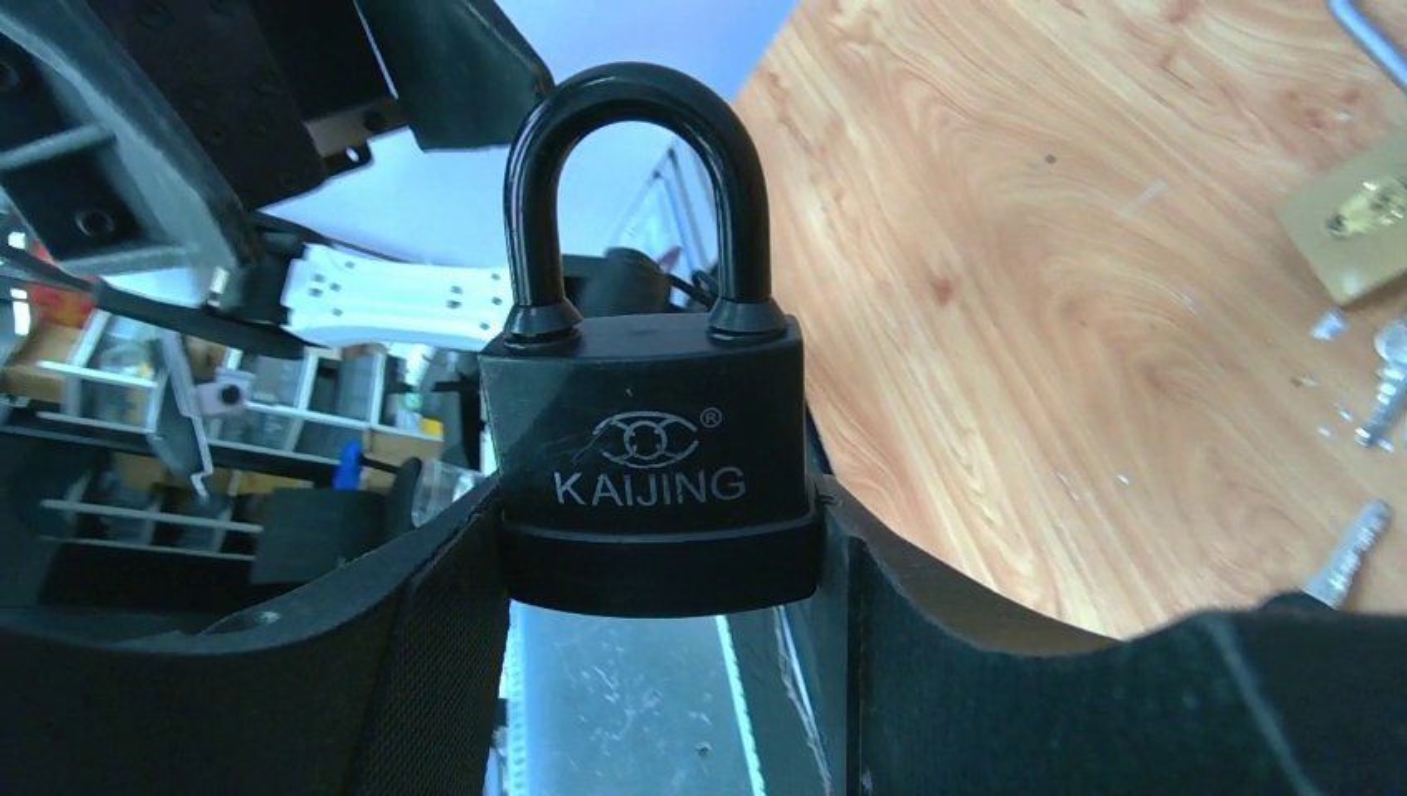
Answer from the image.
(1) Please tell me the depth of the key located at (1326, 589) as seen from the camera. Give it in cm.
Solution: 22.7 cm
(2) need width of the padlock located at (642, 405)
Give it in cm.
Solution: 5.1 cm
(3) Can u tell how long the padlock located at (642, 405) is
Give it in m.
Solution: 0.084 m
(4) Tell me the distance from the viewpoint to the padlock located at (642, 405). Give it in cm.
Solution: 10.9 cm
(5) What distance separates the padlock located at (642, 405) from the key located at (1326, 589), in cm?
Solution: 24.8 cm
